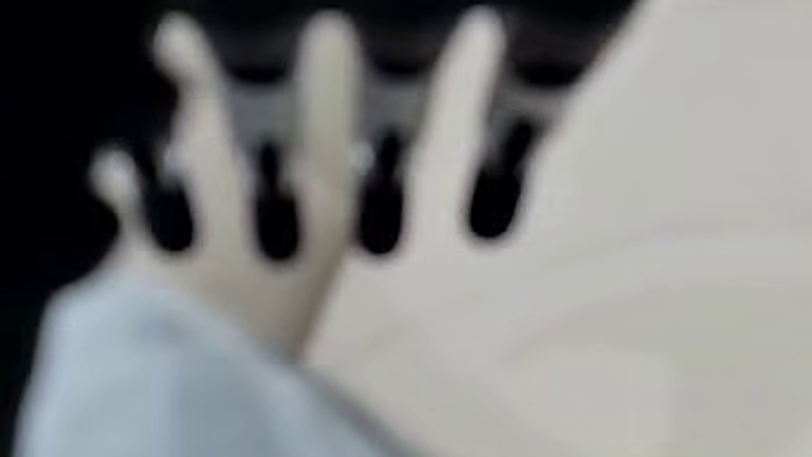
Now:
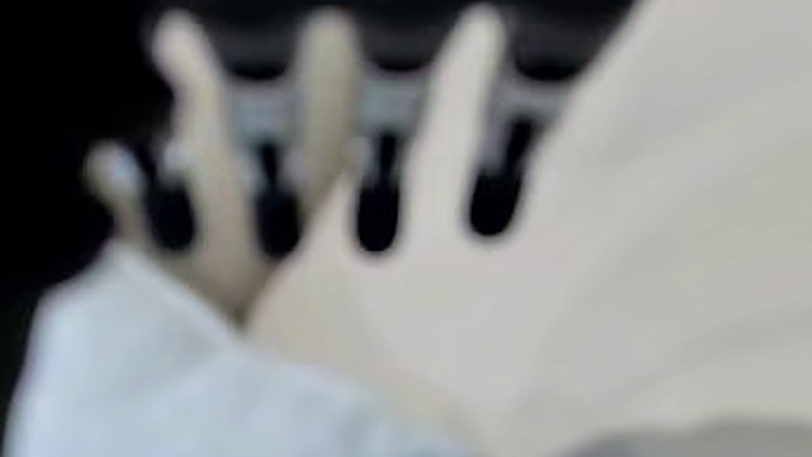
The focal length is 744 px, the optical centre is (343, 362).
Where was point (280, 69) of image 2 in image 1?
on the gripper
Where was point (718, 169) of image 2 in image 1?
out of view
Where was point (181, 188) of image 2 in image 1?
on the gripper
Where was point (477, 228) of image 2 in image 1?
on the gripper
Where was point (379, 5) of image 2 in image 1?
on the gripper
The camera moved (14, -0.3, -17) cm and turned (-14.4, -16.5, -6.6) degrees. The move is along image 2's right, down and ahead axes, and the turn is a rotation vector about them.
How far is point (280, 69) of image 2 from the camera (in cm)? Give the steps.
In image 1: it moves with the camera, so can't triangulate
Depth ≈ 12.7 cm
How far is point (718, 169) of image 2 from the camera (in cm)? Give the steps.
In image 1: out of view, so can't triangulate
Depth ≈ 27.3 cm
